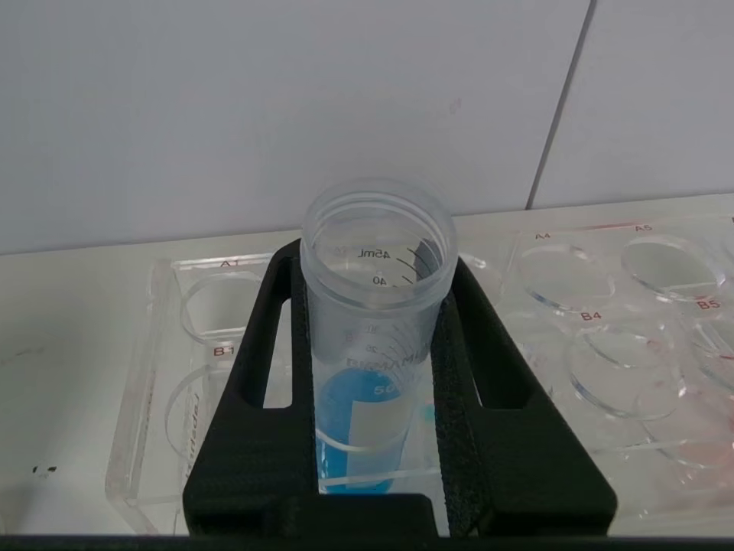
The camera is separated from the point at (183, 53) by twenty-one centimetres.
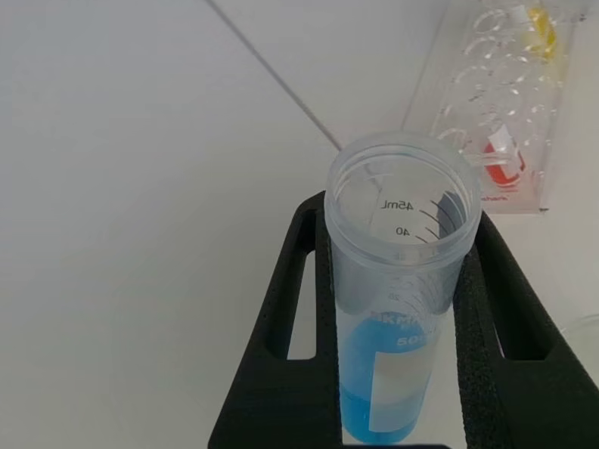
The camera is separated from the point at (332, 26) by forty-six centimetres.
